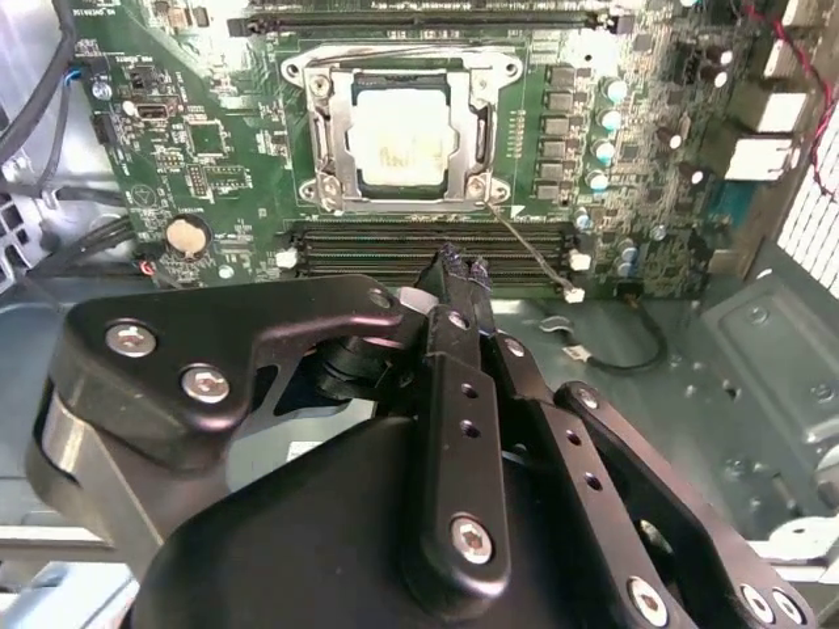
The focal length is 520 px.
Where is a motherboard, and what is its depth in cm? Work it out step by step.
Location: (310, 138)
Opposite edges: (108, 149), (792, 149)
Size in pixels = 792 - 108 = 684 px
Actual size ≈ 30.2 cm
Distance = focal length · actual size / size in pixels = 520 · 30.2 / 684 = 23.0 cm
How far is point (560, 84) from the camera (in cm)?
22.0
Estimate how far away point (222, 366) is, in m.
0.074
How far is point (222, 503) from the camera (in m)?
0.062
